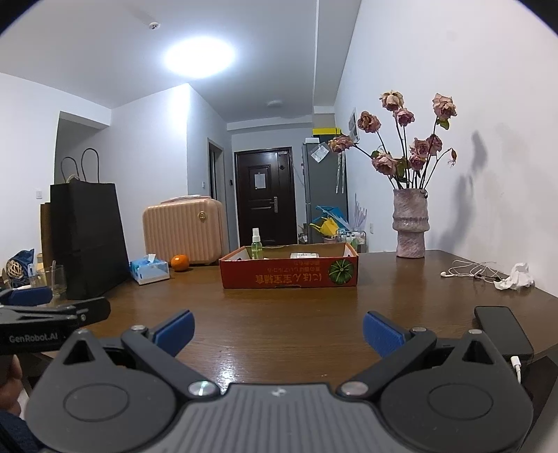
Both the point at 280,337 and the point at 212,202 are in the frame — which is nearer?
the point at 280,337

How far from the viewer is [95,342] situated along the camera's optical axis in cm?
6.5

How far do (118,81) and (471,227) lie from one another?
3668mm

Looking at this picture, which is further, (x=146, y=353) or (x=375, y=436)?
(x=146, y=353)

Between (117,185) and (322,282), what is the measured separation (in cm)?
353.6

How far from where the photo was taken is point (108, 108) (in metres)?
2.82

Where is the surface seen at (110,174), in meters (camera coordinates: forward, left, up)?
(3.002, 2.419, 1.100)

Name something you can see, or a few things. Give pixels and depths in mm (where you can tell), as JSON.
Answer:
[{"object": "white packet", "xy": [305, 255]}, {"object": "green spray bottle", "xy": [257, 244], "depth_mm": 769}, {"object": "black phone", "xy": [502, 329]}, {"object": "brown table", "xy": [279, 313], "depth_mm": 456}, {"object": "red cardboard box", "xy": [289, 272], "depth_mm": 589}]

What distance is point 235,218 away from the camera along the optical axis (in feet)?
16.66

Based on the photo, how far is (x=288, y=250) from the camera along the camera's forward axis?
0.81 meters

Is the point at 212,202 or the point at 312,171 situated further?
the point at 312,171

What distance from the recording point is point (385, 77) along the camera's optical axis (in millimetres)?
1260

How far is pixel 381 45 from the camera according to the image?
115.3 cm

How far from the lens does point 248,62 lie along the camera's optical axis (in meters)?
2.46

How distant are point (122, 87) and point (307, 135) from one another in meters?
3.54

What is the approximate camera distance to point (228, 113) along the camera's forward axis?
4.10 m

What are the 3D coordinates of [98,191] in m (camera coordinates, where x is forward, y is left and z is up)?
(0.621, 0.541, 0.178)

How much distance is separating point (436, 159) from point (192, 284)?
101.6cm
